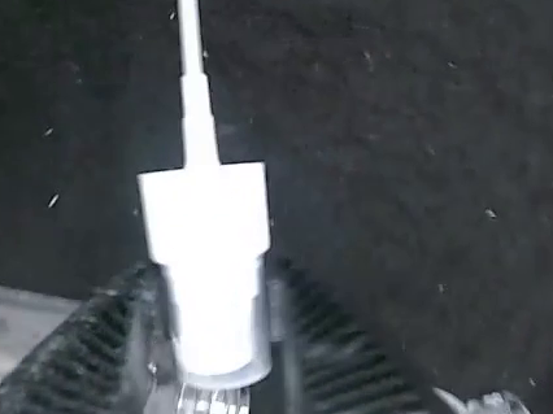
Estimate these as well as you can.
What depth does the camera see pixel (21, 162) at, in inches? Roughly 5.9 in from the viewpoint.
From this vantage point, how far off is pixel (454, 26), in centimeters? Close to 17.0 cm.
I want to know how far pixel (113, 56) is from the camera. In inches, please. 5.8 in or so.
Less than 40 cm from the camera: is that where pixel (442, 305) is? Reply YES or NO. YES
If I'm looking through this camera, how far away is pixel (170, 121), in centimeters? It's about 15.6 cm away.
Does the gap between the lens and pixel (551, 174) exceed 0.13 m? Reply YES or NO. YES
